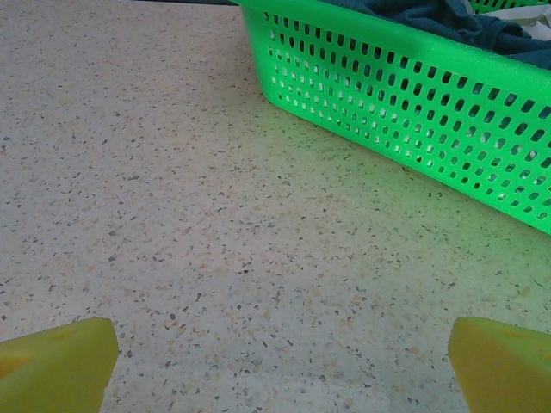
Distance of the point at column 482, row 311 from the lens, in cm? I'd estimate 17.2 centimetres.
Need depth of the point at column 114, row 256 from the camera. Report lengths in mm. Estimated at 186 millimetres.
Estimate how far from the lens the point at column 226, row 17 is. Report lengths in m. Looks like 0.374 metres.
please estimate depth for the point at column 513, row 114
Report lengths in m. It's roughly 0.153 metres from the lens.
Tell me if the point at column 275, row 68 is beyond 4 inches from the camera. Yes
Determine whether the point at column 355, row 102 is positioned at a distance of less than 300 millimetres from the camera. Yes
